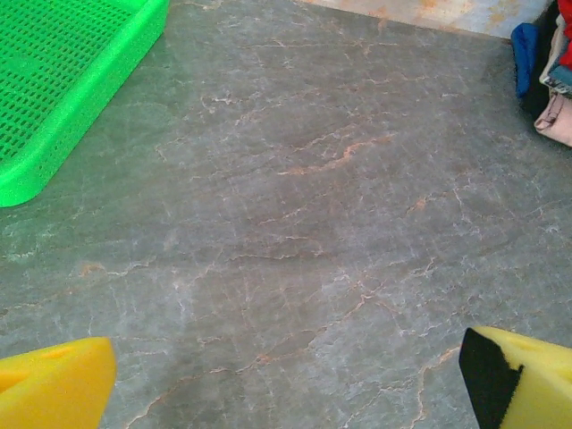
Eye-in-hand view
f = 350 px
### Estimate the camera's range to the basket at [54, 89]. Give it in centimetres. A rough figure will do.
38

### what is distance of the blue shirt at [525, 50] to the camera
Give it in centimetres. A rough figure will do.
61

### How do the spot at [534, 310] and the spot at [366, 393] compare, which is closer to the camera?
spot at [366, 393]

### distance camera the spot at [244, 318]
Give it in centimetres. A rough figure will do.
34

